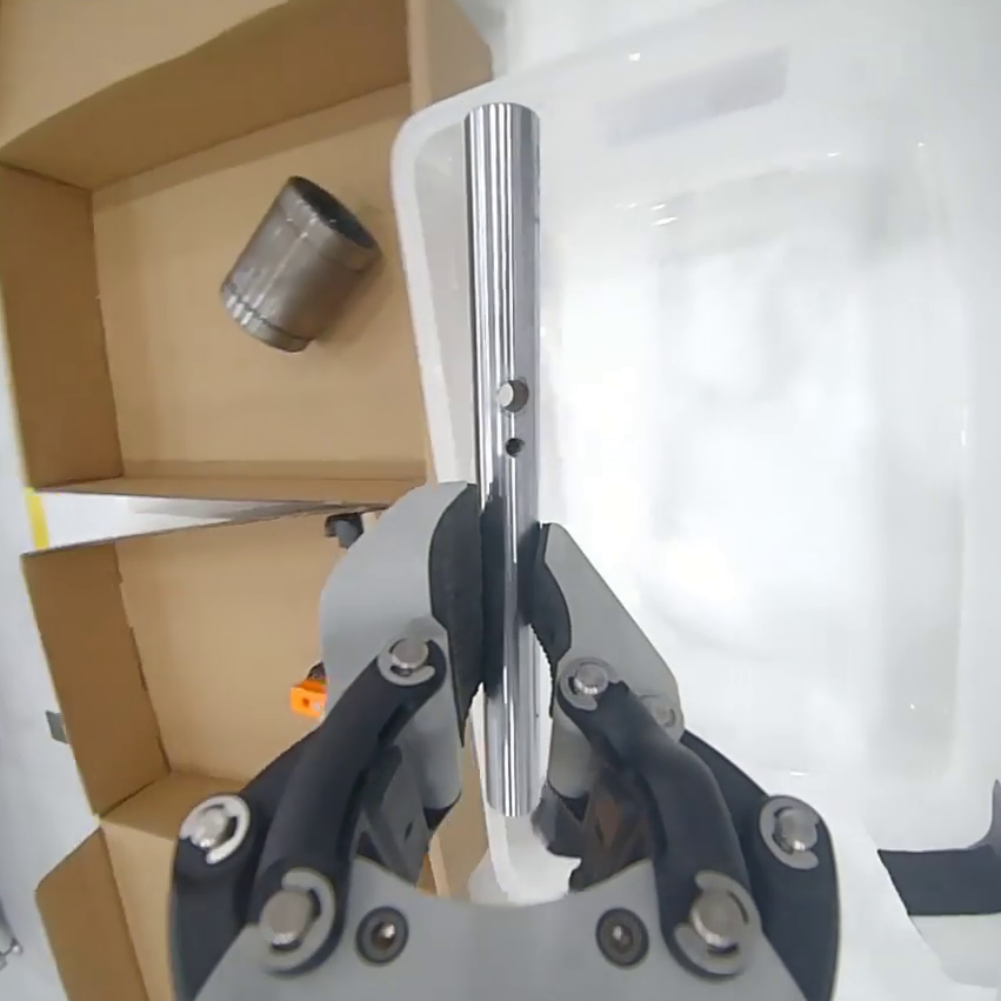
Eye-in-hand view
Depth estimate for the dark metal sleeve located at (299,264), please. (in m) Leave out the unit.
0.268
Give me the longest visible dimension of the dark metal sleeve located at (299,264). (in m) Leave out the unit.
0.083
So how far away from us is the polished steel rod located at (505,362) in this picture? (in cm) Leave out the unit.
11.9
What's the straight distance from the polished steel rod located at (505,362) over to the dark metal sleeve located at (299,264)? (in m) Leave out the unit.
0.202
